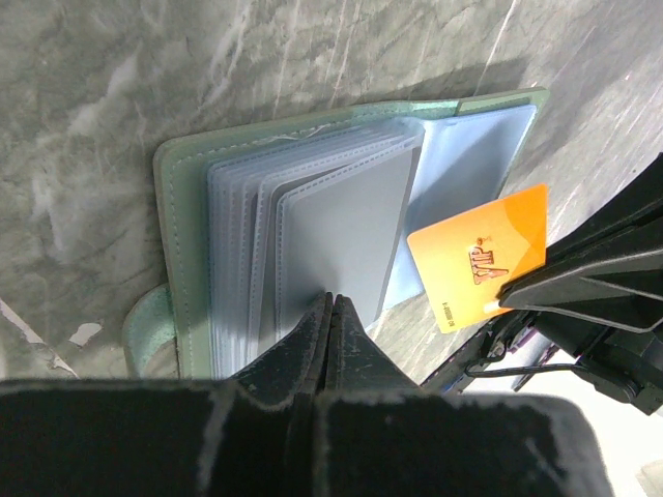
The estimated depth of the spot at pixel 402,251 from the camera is 18.2 cm.
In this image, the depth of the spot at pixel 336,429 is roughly 3.2 cm.
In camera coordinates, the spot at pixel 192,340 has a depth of 13.9 cm.
